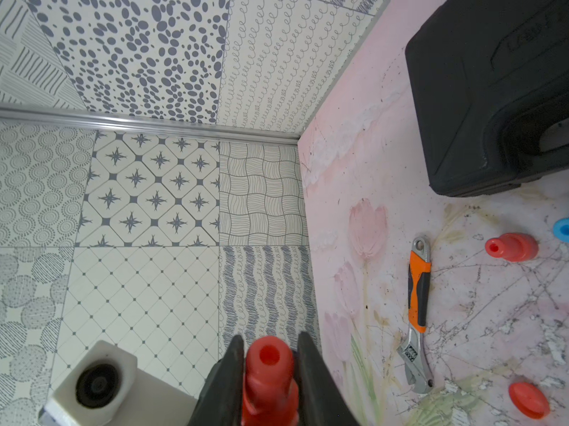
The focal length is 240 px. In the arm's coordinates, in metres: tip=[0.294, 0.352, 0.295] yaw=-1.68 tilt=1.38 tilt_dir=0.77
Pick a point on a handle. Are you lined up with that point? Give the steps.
Handle: pixel (268, 357)
Spot straight below the gripper: right of the picture
Gap right in the picture: about 0.008 m, ignoring height (the point only appears left of the landing spot because of the viewpoint)
Gap up in the picture: about -0.001 m
Picture right, in the arm's axes = (cos(yaw), sin(yaw)) = (cos(-1.68), sin(-1.68)) = (-0.109, -0.994)
Picture up, in the arm's axes = (-sin(yaw), cos(yaw)) = (0.994, -0.109)
Move = gap right * picture right + gap up * picture up = 0.008 * (-0.109, -0.994) + (-0.001) * (0.994, -0.109) = (-0.002, -0.008) m
New position = tip + move = (0.294, 0.352) + (-0.002, -0.008) = (0.292, 0.344) m
Length of the move = sqrt((-0.002)^2 + (-0.008)^2) = 0.008 m
Lined up (within 0.02 m)? 0.008 < 0.02, so yes
